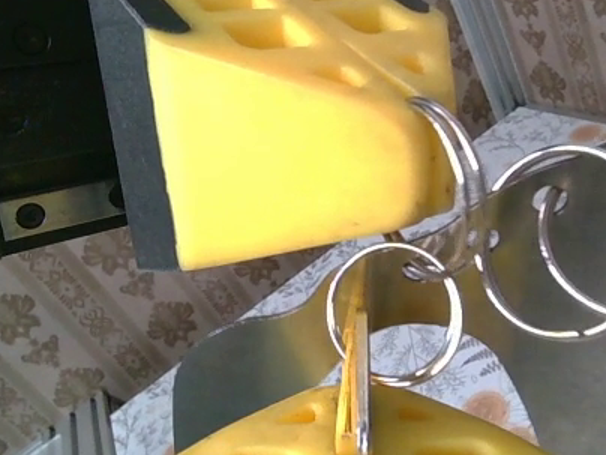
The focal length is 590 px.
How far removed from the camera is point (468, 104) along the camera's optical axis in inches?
35.11

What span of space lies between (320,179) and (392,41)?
0.025m

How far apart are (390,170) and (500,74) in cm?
87.8

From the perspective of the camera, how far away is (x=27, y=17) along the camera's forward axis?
11.3 centimetres

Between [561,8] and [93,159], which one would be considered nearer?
[93,159]

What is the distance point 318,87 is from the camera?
71mm

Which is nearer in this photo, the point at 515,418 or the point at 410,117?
the point at 410,117

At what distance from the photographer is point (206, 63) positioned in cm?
7.4

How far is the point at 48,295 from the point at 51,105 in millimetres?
684

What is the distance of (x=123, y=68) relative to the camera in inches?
3.54

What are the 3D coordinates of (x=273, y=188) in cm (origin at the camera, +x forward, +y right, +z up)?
(7.7, -0.4, 0.5)

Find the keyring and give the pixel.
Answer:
(582, 227)

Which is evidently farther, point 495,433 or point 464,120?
point 464,120

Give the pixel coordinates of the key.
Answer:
(354,374)

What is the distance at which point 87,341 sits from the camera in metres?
0.785

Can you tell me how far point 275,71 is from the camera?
7.2 cm

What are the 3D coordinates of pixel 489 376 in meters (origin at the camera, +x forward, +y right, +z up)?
(0.514, 0.166, -0.131)

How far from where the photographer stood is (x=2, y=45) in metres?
0.112

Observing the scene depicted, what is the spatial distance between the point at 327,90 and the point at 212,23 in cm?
2.2
